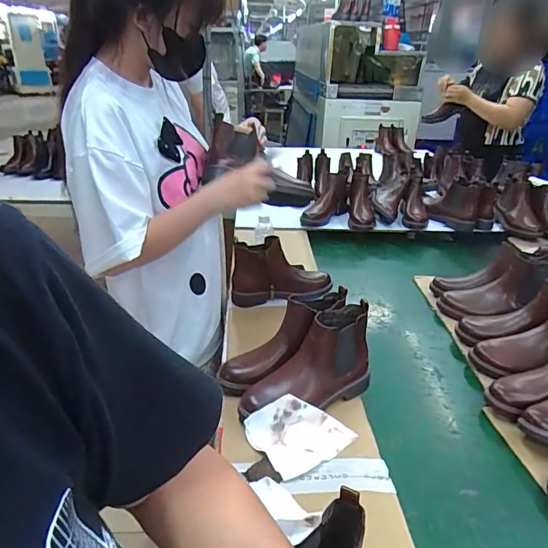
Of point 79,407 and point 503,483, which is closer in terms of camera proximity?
point 79,407

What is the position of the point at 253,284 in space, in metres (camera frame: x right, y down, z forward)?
(-0.048, 0.026, 1.079)

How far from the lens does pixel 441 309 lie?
1.105 meters

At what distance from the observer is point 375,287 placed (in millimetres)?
1317

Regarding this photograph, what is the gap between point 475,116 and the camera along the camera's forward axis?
2.220 meters

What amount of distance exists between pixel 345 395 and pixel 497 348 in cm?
36.8

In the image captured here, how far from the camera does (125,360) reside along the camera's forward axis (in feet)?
0.934

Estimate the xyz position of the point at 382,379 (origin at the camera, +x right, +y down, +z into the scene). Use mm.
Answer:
(215, 209, 886)

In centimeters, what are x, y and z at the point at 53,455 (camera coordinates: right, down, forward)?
(-10.7, 8.8, 21.7)

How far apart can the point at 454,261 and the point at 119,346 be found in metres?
1.300

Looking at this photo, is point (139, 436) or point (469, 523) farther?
point (469, 523)

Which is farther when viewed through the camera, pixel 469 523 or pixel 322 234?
pixel 322 234

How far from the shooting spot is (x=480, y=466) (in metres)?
0.718

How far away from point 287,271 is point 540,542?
2.263 ft

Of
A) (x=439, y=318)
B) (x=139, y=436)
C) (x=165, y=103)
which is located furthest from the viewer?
(x=439, y=318)

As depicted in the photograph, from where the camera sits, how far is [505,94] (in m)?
2.032

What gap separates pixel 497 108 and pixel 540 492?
1.909m

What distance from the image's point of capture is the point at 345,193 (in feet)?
5.571

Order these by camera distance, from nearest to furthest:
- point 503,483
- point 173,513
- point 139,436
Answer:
point 139,436
point 173,513
point 503,483

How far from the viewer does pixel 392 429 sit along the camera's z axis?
790mm

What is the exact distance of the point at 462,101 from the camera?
2152mm

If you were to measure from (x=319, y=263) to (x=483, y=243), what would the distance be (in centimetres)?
60.8
